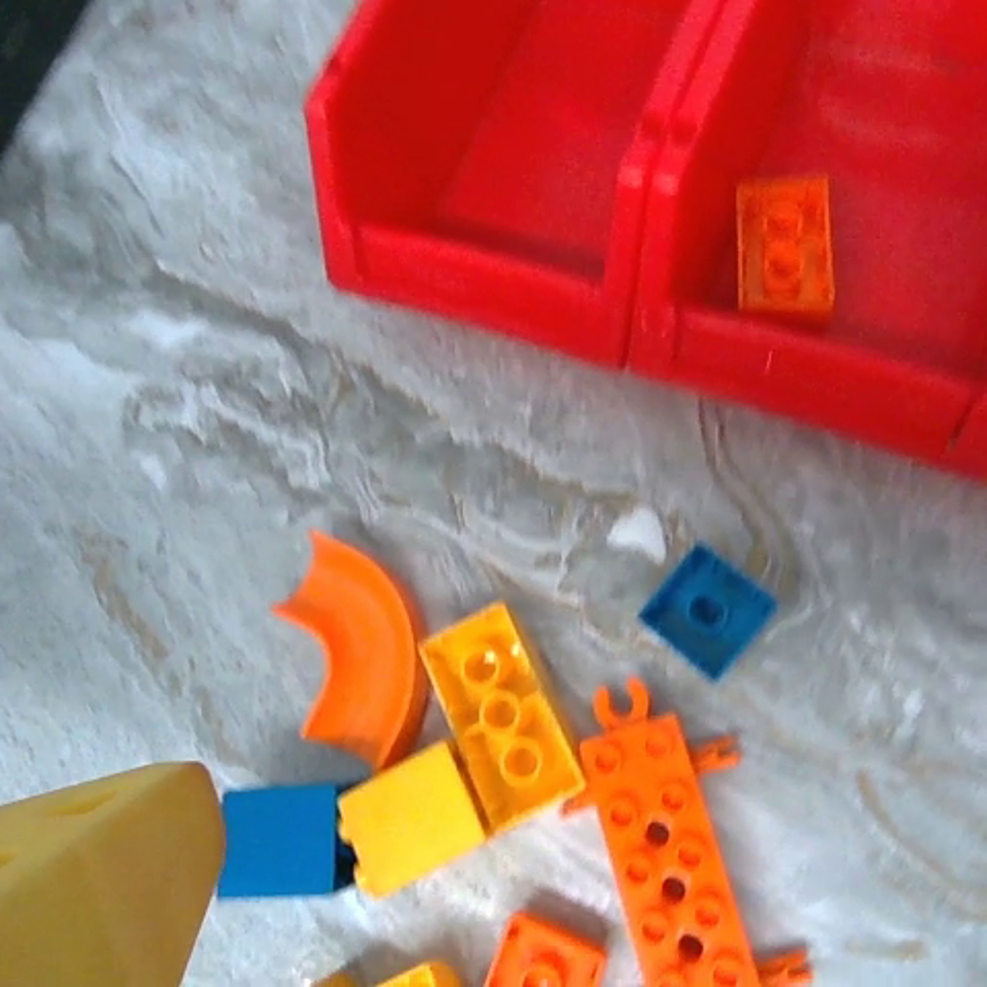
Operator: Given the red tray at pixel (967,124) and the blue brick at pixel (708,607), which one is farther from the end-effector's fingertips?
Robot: red tray
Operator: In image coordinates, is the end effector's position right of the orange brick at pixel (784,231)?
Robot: no
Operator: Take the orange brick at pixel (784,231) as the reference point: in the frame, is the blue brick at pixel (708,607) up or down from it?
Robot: down
